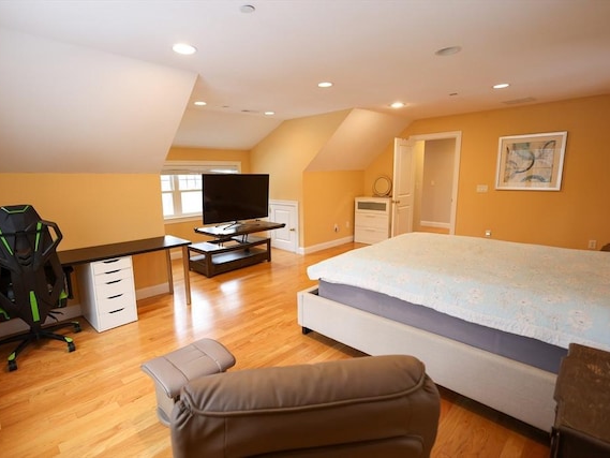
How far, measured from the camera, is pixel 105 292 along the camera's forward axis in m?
2.91

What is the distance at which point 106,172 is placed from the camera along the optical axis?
129 inches

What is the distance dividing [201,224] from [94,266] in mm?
3113

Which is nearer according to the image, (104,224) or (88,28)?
(88,28)

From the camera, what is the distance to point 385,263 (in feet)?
8.28

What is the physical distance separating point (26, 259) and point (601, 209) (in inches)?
256

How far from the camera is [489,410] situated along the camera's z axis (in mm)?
2024

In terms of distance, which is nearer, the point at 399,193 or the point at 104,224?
the point at 104,224

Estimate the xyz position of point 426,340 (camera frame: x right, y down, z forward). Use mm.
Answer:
(782, 723, 2117)

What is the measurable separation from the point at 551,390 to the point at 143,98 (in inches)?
139

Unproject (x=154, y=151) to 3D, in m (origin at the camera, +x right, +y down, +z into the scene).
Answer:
(-1.60, -0.82, 3.36)

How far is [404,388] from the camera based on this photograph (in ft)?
2.66

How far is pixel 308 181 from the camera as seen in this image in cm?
562

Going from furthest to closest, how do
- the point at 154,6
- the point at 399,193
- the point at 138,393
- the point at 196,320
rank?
1. the point at 399,193
2. the point at 196,320
3. the point at 138,393
4. the point at 154,6

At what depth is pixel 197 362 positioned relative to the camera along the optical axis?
1.78 meters

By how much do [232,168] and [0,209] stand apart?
4.20 meters

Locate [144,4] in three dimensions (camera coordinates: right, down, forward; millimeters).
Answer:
(-870, -1209, 1699)

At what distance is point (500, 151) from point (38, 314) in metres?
6.12

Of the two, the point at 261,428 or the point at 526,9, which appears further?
the point at 526,9

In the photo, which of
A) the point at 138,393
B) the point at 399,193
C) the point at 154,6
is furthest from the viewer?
the point at 399,193

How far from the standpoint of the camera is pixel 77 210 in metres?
3.12

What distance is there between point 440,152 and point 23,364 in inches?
314

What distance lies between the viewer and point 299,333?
115 inches
